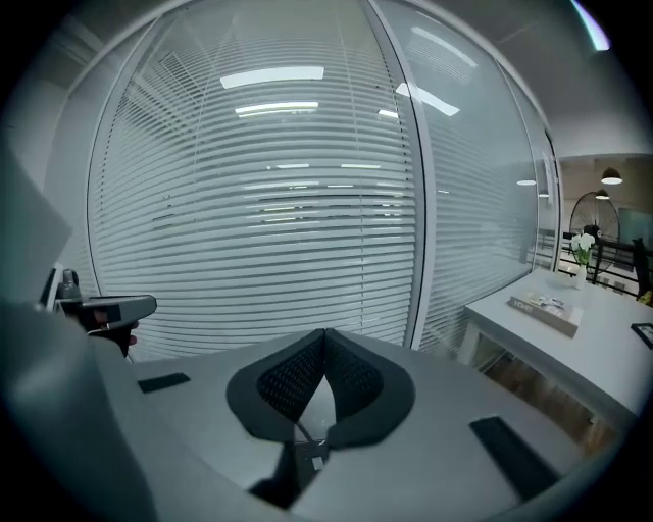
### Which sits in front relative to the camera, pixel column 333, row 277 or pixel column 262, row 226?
pixel column 262, row 226

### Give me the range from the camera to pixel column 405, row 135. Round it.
~29cm

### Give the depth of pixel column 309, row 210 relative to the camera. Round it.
~30cm

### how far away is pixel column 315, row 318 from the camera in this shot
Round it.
~35cm

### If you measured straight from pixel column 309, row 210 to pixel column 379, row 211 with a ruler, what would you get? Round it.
~15cm

